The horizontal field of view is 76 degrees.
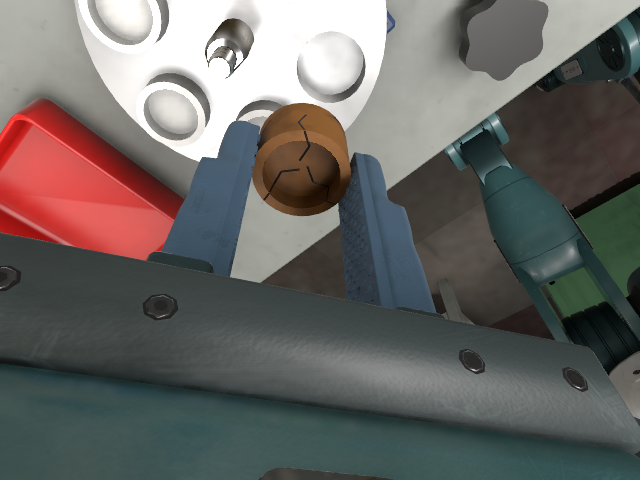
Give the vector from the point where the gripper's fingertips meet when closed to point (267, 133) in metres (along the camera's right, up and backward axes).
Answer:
(-0.011, 0.007, 0.013)

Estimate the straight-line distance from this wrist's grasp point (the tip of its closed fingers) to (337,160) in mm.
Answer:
19

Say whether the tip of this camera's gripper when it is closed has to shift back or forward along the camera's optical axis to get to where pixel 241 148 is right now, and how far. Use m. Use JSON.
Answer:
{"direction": "back", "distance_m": 0.026}

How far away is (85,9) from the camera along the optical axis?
0.17 meters

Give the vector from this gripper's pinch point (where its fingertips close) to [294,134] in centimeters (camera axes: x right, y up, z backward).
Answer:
(-0.1, 0.5, 2.0)

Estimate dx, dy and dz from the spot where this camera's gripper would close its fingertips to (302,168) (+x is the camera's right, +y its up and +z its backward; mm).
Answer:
(1, -3, 3)

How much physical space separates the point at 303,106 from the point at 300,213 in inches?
1.49

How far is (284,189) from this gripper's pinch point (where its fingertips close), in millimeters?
12

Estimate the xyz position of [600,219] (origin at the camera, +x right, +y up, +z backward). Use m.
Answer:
(0.872, 0.064, -1.266)

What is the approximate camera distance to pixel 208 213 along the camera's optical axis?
0.314 ft

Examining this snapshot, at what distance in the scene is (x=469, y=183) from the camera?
4.321 ft

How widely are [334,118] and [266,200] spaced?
39mm

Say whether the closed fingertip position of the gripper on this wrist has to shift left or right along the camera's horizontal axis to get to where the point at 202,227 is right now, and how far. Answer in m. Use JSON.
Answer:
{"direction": "left", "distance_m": 0.020}

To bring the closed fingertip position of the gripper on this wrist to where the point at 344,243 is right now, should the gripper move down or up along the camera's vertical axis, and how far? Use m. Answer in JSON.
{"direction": "down", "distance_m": 0.030}

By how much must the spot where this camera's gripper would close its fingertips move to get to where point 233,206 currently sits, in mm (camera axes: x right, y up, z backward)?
(-15, -20, 48)

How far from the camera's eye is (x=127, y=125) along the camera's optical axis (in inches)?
10.69

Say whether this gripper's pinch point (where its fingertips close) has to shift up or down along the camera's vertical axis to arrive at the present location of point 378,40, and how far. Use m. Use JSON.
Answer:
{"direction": "up", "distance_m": 0.067}

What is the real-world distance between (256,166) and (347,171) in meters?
0.03

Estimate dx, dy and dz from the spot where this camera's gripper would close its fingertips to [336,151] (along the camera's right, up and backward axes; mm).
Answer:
(12, 1, 16)

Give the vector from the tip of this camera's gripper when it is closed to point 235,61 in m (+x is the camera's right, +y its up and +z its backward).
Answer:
(-0.028, 0.045, -0.019)
